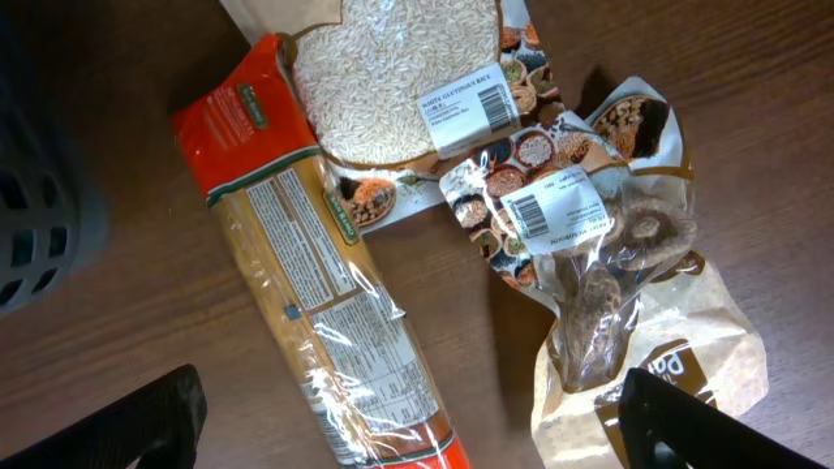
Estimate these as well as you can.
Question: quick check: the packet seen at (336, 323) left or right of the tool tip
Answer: left

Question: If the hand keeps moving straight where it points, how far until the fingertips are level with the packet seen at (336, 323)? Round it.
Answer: 12 cm

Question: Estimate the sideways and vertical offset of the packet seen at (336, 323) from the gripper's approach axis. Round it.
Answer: left by 4 cm, then down by 7 cm

